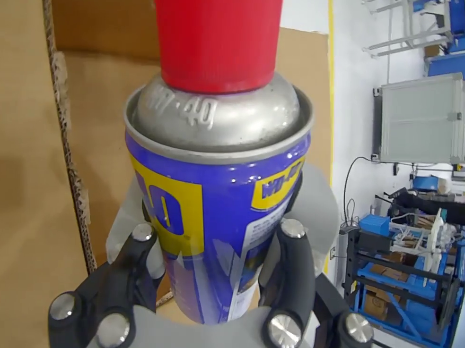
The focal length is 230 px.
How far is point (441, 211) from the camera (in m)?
2.532
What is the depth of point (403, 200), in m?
2.980
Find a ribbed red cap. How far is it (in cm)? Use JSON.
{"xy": [217, 5], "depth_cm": 5.1}
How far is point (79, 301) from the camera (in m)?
0.072
